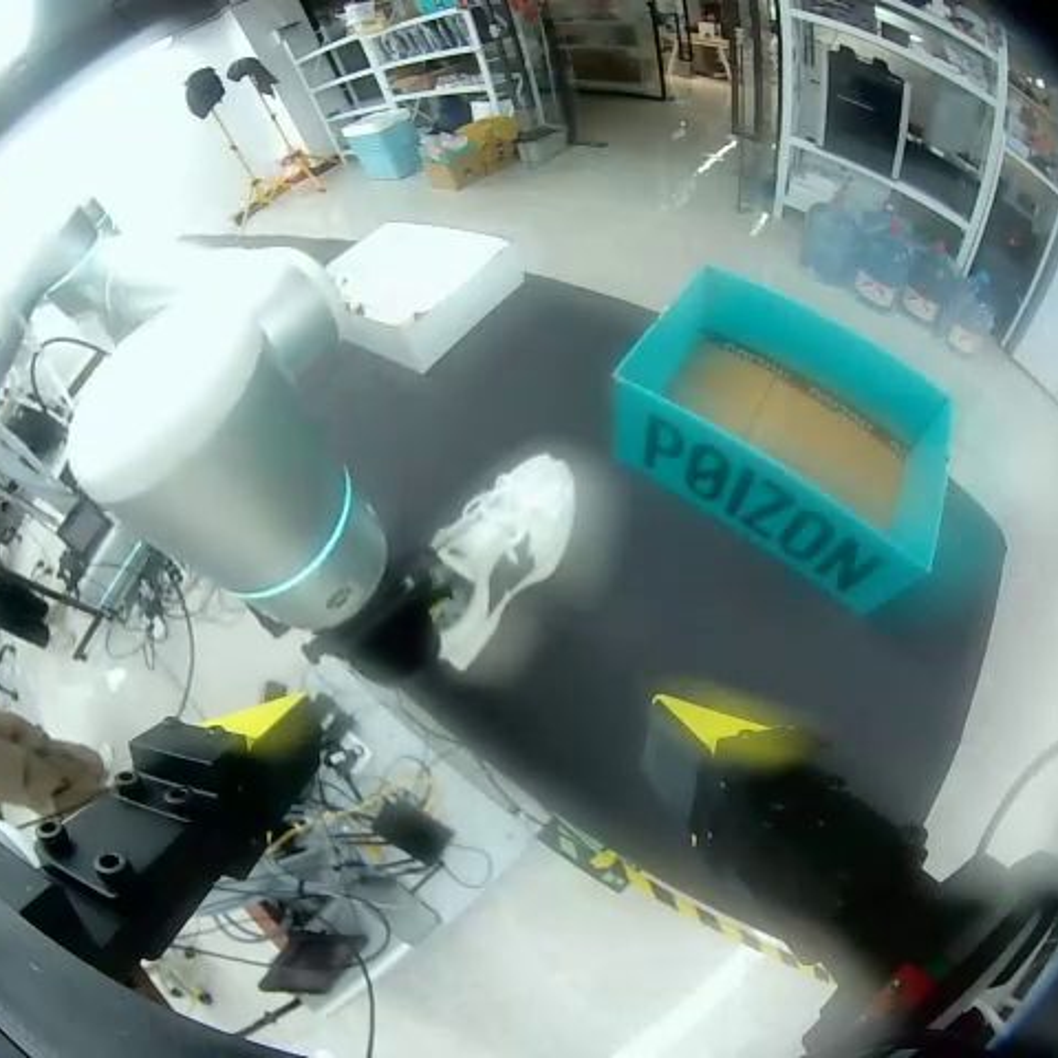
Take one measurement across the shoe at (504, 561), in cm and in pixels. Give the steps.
True span: about 11.0 cm
Endpoints: (458, 520), (530, 585)
Span in pixels = sqrt((530 - 458)^2 + (585 - 520)^2) = 97 px
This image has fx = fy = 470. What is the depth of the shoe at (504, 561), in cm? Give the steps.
Depth = focal length * true span / span in pixels = 470 * 11.0 / 97 = 53.3 cm
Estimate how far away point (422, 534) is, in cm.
62.3
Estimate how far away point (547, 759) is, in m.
0.472
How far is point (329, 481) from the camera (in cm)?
21.3
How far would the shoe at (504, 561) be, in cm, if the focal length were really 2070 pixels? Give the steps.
Depth = focal length * true span / span in pixels = 2070 * 11.0 / 97 = 234.7 cm
